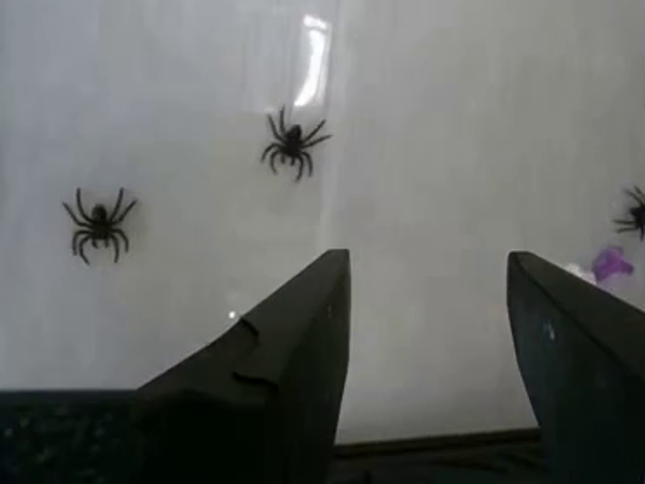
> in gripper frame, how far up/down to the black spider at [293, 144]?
20 mm down.
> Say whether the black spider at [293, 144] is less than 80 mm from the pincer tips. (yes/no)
No.
